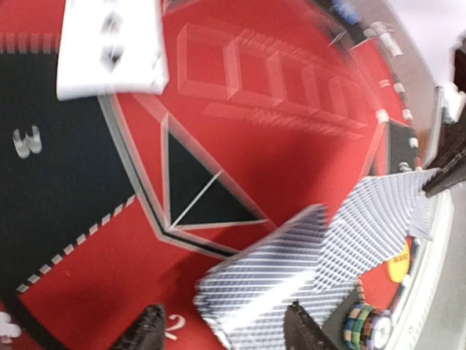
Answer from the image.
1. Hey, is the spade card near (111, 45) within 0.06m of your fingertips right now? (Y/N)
N
